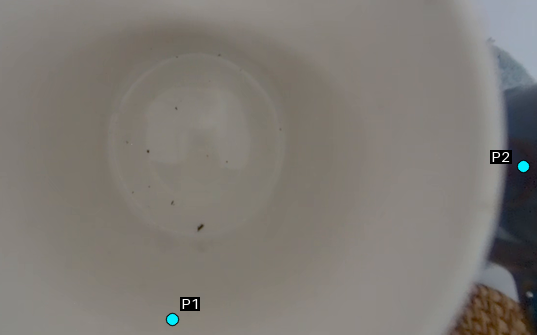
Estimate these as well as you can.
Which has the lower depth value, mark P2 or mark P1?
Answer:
mark P1
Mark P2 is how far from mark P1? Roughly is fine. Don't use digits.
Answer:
eleven centimetres
